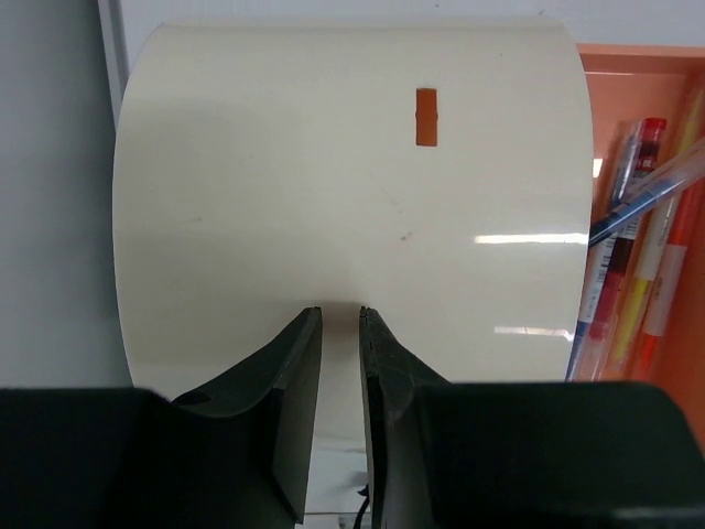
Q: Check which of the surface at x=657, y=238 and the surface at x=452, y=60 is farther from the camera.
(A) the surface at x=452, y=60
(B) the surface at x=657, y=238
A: (B)
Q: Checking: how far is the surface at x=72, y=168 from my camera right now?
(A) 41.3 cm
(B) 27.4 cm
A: (A)
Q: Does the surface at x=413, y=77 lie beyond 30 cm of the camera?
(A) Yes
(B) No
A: (B)
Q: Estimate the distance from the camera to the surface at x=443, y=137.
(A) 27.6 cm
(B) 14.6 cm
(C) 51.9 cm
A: (B)
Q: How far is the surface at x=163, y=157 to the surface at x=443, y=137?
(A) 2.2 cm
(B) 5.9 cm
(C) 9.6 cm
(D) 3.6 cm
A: (C)
